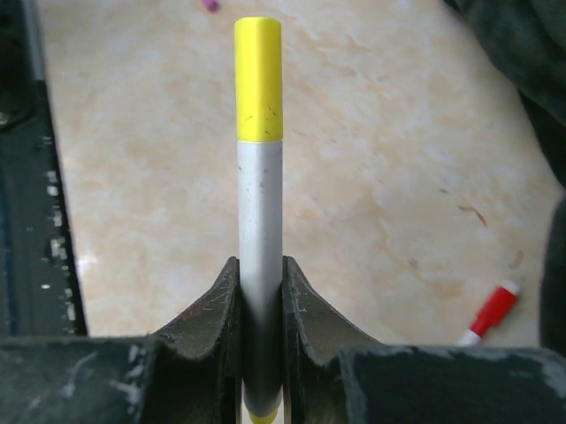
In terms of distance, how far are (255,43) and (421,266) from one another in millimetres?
216

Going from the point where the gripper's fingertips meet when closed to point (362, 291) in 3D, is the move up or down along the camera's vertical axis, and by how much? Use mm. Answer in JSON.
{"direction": "down", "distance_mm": 35}

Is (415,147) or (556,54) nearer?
(556,54)

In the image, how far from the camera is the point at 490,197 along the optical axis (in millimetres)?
268

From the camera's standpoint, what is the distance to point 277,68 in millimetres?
96

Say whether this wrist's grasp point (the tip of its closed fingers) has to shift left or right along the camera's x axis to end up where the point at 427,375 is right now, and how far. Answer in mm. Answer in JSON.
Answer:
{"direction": "right", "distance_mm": 19}

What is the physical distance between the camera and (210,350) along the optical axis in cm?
6.4

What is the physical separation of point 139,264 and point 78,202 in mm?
97

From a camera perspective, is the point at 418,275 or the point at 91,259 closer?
the point at 418,275

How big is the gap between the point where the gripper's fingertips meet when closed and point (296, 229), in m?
0.15

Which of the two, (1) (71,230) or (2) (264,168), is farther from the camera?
(1) (71,230)

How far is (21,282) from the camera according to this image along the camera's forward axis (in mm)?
343

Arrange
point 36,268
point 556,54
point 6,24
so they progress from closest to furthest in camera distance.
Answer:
point 556,54 → point 36,268 → point 6,24

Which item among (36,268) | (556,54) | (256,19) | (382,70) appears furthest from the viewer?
(36,268)

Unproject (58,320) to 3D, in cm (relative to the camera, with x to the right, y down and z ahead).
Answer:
(-19.4, 9.4, 32.4)

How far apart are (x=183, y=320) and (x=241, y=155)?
0.04 metres

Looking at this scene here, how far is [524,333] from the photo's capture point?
0.24 metres

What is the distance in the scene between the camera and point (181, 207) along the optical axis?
1.078 ft

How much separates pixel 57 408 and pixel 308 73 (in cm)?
33.7

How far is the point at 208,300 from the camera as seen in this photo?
0.322 feet

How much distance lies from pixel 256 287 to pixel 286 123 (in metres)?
0.24

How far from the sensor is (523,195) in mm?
263

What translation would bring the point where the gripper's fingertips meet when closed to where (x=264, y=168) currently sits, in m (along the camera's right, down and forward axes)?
(0.002, -0.033, -0.049)

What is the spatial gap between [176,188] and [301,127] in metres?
0.12

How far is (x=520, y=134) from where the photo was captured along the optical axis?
0.28 meters

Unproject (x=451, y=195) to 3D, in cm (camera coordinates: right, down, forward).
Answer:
(12.0, -1.2, 27.5)

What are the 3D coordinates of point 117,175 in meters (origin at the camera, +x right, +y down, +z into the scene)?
(-0.156, -0.035, 0.356)
